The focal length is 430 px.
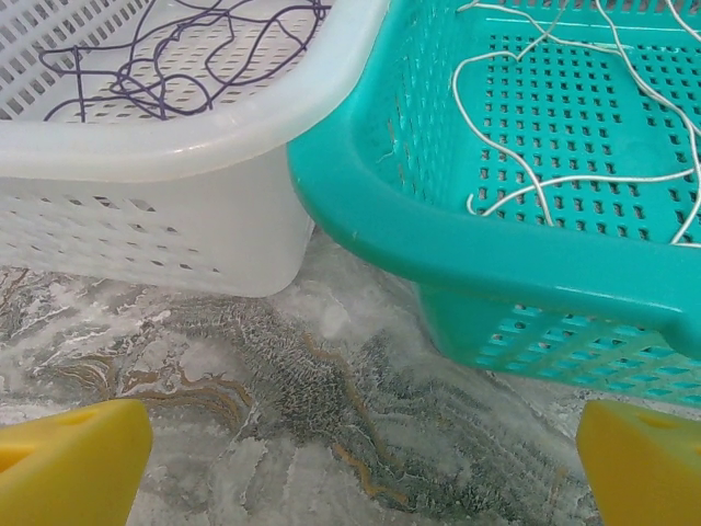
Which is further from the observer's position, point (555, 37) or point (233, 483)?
point (555, 37)

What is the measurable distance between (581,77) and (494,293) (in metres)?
0.27

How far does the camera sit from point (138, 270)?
0.553ft

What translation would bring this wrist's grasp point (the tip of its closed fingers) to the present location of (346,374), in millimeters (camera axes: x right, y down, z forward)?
(-5, 6, 68)

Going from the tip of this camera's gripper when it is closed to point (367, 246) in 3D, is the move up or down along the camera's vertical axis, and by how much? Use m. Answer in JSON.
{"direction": "up", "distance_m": 0.038}

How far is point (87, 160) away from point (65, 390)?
0.13 metres

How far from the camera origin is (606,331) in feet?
0.31

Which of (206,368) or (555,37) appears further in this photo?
(555,37)

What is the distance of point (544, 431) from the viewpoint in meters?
0.14

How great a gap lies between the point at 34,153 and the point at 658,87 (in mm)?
318

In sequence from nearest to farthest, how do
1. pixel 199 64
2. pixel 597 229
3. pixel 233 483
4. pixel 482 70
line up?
pixel 233 483 → pixel 597 229 → pixel 482 70 → pixel 199 64

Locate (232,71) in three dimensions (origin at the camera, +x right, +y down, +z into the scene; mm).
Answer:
(-84, -131, 291)

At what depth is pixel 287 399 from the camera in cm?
15.6

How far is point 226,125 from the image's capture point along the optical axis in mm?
74

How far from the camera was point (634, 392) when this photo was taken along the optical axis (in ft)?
0.46

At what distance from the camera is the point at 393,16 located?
10.6 centimetres

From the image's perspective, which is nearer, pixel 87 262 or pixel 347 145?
pixel 347 145

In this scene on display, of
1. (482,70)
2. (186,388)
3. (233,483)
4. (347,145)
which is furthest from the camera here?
(482,70)

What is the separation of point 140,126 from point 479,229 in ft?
0.20

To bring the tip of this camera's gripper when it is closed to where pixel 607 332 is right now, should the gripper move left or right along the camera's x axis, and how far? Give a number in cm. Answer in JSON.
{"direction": "right", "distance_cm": 5.5}

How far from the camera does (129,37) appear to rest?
0.33 meters

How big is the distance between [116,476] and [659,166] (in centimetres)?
25.9

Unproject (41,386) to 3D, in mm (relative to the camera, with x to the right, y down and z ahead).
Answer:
(-120, 47, 162)

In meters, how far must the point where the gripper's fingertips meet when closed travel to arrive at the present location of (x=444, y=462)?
0.06

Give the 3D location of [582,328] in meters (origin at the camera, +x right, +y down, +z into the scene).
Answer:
(0.051, 0.015, 0.097)

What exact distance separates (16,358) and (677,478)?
0.697 ft

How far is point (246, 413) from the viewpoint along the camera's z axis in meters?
0.15
